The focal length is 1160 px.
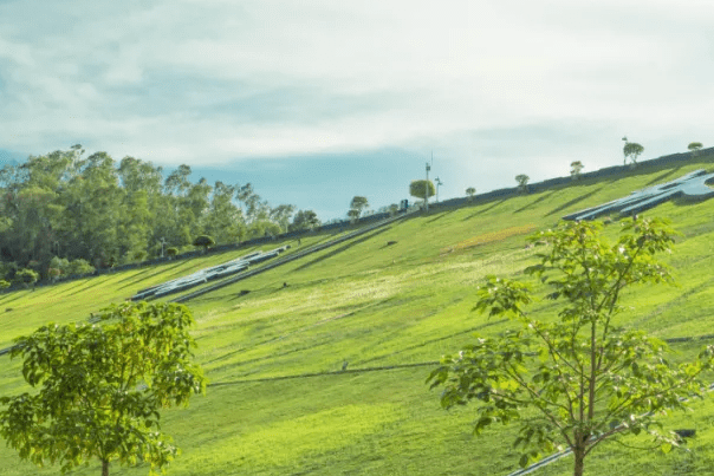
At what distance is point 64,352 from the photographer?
587 inches

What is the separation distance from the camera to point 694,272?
55.3 metres

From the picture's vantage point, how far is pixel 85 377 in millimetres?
14685

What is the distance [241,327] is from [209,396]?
20373mm

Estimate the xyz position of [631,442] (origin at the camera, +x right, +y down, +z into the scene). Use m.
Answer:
(7.71, 5.76, 32.01)

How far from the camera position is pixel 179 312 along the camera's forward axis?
50.2 feet

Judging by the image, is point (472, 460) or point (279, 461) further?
point (279, 461)

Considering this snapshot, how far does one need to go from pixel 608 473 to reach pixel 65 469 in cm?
1850

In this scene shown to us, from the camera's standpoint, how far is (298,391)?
5169 cm

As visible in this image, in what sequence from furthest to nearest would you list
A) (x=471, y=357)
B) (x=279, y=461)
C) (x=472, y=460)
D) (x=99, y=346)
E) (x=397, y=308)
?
(x=397, y=308) → (x=279, y=461) → (x=472, y=460) → (x=99, y=346) → (x=471, y=357)

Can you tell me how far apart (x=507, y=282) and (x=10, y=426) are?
6.59m

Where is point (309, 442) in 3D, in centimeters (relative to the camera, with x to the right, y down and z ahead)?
(-168, 725, 4134)

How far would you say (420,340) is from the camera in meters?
55.4

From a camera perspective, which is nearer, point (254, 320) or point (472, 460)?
point (472, 460)

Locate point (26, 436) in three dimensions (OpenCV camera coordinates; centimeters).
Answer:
(-411, 249, 1493)

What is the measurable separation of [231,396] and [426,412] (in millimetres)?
16005

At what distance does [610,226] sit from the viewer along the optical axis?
7277 centimetres

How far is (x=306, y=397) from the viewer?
4989cm

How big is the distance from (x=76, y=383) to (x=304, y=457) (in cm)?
2531

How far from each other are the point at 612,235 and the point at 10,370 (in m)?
40.5

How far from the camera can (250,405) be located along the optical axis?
169 ft

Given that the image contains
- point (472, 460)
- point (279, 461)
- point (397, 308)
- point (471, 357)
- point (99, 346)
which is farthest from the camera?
point (397, 308)
